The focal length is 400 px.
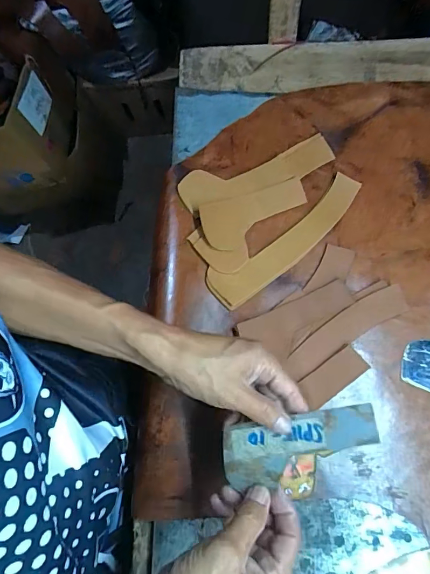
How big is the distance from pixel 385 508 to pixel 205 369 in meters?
0.254

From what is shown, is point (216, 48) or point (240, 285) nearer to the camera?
point (240, 285)

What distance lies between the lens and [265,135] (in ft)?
1.658

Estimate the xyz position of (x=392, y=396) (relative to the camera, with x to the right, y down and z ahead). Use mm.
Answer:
(190, 117, 419)

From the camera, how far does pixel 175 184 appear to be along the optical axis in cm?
49.7

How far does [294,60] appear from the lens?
0.541m

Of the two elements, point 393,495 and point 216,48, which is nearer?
point 393,495

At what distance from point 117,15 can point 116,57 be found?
0.408 feet

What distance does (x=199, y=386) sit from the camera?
30.8 cm

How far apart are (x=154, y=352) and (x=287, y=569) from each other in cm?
18.7

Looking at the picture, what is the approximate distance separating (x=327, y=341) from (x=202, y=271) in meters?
0.162

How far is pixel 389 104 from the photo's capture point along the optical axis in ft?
1.647

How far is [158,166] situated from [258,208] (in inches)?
46.55

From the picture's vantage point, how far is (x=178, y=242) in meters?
0.475

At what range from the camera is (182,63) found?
0.555 metres

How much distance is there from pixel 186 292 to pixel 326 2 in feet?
4.039

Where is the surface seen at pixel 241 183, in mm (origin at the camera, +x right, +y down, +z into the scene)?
(32, -126, 481)

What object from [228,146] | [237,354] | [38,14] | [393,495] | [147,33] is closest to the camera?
[237,354]

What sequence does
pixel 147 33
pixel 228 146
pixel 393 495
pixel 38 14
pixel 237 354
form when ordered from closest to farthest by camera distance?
pixel 237 354 → pixel 393 495 → pixel 228 146 → pixel 38 14 → pixel 147 33

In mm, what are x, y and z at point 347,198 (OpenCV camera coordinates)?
(159, -106, 473)

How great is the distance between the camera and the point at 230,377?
311mm

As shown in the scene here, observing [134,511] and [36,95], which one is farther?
[36,95]

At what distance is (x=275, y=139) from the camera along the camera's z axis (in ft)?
1.649
